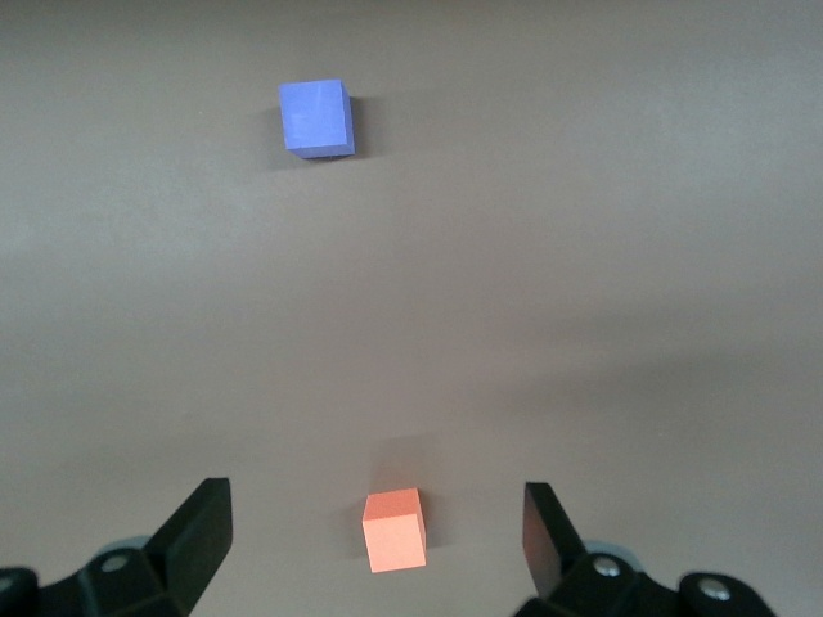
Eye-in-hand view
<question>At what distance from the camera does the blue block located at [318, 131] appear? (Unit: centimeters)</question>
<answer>47.4</answer>
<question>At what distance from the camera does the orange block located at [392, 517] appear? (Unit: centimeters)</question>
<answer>54.0</answer>
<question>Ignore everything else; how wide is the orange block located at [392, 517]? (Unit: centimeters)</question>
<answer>6.5</answer>
